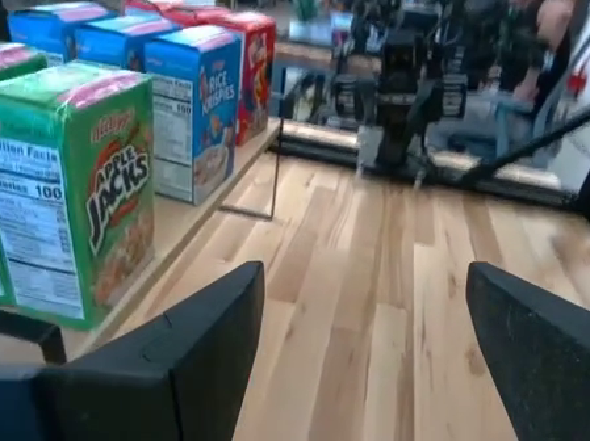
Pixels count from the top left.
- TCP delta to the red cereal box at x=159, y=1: 18cm to the left, then 10cm up, then 36cm forward
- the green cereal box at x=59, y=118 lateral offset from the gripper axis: 12cm to the left
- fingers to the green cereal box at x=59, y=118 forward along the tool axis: 7cm
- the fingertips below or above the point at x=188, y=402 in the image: above
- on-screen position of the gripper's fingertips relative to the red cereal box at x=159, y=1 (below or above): below
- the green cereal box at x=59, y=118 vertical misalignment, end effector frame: 3cm up
